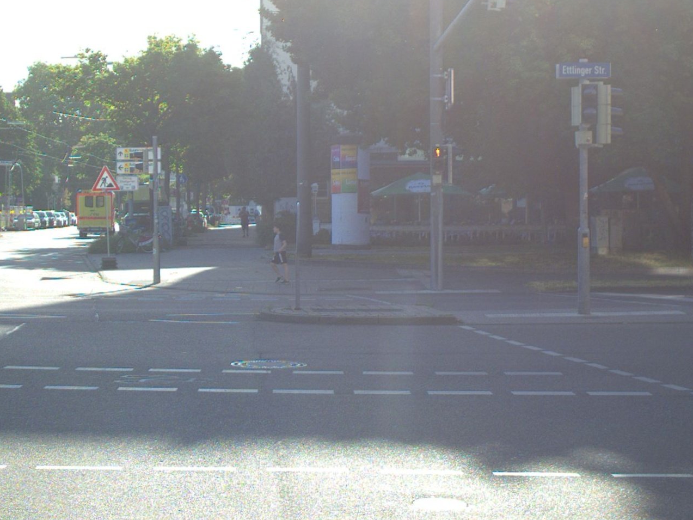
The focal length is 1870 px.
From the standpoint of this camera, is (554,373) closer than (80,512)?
No

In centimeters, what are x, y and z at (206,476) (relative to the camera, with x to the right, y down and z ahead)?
(-85, 130, 1126)

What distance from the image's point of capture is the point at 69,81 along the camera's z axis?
78.0m

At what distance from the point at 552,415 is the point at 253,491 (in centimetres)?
489

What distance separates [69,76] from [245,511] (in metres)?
70.1

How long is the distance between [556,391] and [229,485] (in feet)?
21.5

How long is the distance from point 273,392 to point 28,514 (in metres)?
6.73

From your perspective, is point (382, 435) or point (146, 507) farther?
point (382, 435)

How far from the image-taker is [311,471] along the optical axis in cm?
1157

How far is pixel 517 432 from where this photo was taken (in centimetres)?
1384

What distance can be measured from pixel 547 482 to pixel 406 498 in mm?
1157

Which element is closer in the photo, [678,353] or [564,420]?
[564,420]

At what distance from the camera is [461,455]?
12404mm

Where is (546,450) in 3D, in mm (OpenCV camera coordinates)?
(1364, 1293, 12804)

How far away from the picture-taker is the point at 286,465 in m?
11.8

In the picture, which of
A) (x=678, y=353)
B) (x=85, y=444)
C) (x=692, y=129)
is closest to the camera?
(x=85, y=444)

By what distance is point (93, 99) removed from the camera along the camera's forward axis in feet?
256

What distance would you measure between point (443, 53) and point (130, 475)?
34998 mm

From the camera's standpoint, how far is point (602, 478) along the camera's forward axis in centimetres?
1148

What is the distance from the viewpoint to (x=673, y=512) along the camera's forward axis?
10.2 metres

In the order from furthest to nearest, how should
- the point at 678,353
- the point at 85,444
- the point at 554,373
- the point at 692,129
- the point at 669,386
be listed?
the point at 692,129
the point at 678,353
the point at 554,373
the point at 669,386
the point at 85,444

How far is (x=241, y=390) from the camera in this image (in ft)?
54.3

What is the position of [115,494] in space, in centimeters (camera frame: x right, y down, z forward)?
(-131, 132, 1057)
